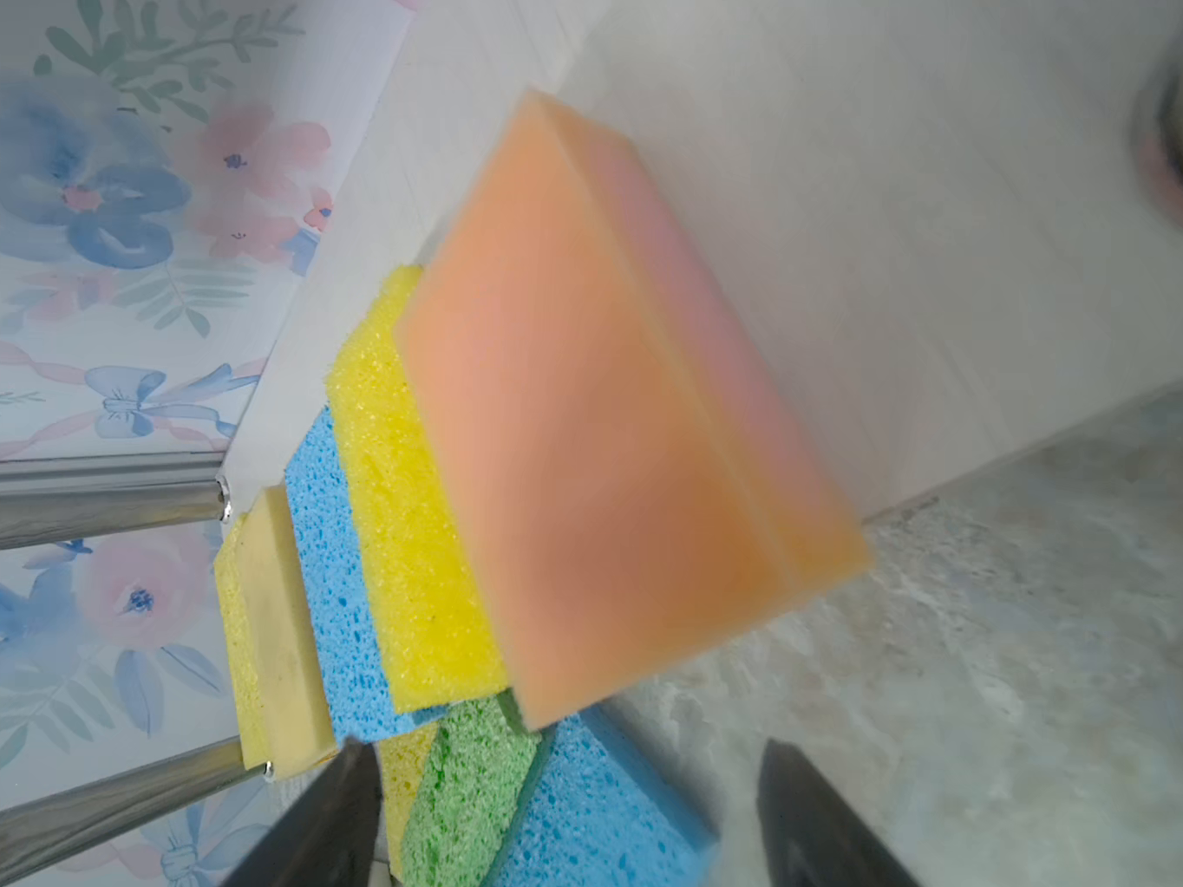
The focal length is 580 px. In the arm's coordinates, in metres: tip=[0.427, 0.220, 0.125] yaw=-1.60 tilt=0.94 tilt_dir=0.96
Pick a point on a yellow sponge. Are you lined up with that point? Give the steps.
Yellow sponge: pixel (441, 658)
Going straight down, the gripper lands at: (845, 631)
Gap right in the image ~ -0.075 m
Gap up in the image ~ -0.006 m
Image right, in the arm's axes = (cos(yaw), sin(yaw)) = (cos(-1.60), sin(-1.60)) = (-0.029, -1.000)
Image up, in the arm's axes = (-sin(yaw), cos(yaw)) = (1.000, -0.029)
Move = gap right * image right + gap up * image up = -0.075 * (-0.029, -1.000) + (-0.006) * (1.000, -0.029) = (-0.004, 0.075) m
Target = tip + move = (0.427, 0.220) + (-0.004, 0.075) = (0.423, 0.295) m
Distance to move = sqrt((-0.004)**2 + 0.075**2) = 0.075 m
Lined up (within 0.02 m)? 0.075 >= 0.02, so no
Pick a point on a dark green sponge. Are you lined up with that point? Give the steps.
Dark green sponge: pixel (481, 756)
Going straight down, the gripper lands at: (845, 631)
Gap right in the image ~ -0.127 m
Gap up in the image ~ -0.068 m
Image right, in the arm's axes = (cos(yaw), sin(yaw)) = (cos(-1.60), sin(-1.60)) = (-0.029, -1.000)
Image up, in the arm's axes = (-sin(yaw), cos(yaw)) = (1.000, -0.029)
Move = gap right * image right + gap up * image up = -0.127 * (-0.029, -1.000) + (-0.068) * (1.000, -0.029) = (-0.064, 0.129) m
Target = tip + move = (0.427, 0.220) + (-0.064, 0.129) = (0.363, 0.349) m
Distance to move = sqrt((-0.064)**2 + 0.129**2) = 0.144 m
Lined up (within 0.02 m)? 0.144 >= 0.02, so no
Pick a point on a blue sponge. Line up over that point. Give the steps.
Blue sponge: pixel (365, 716)
Going straight down, the gripper lands at: (845, 631)
Gap right in the image ~ -0.139 m
Gap up in the image ~ -0.044 m
Image right, in the arm's axes = (cos(yaw), sin(yaw)) = (cos(-1.60), sin(-1.60)) = (-0.029, -1.000)
Image up, in the arm's axes = (-sin(yaw), cos(yaw)) = (1.000, -0.029)
Move = gap right * image right + gap up * image up = -0.139 * (-0.029, -1.000) + (-0.044) * (1.000, -0.029) = (-0.040, 0.140) m
Target = tip + move = (0.427, 0.220) + (-0.040, 0.140) = (0.387, 0.360) m
Distance to move = sqrt((-0.040)**2 + 0.140**2) = 0.146 m
Lined up before the move (within 0.02 m)? 0.146 >= 0.02, so no
